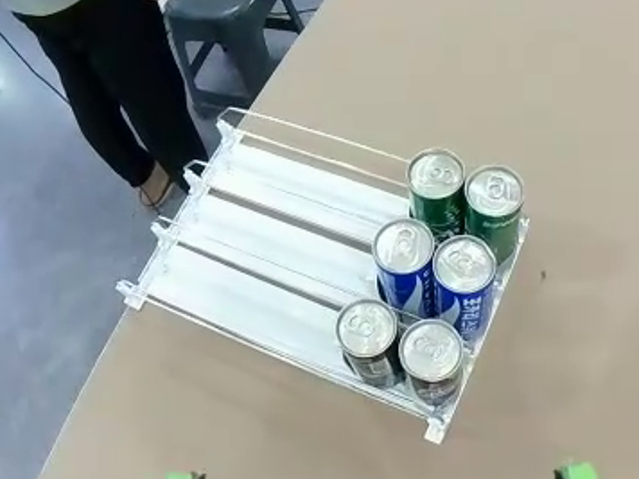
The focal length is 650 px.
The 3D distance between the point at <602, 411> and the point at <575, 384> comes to 3.8 centimeters.
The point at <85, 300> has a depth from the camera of 178.1 centimeters.
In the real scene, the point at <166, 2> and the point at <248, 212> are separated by 118.6 centimeters, point to point.
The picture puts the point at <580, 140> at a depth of 70.5 centimeters.
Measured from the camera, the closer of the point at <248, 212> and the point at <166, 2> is the point at <248, 212>.
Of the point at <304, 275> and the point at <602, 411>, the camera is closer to the point at <602, 411>.
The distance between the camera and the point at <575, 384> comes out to 58.7 centimeters.
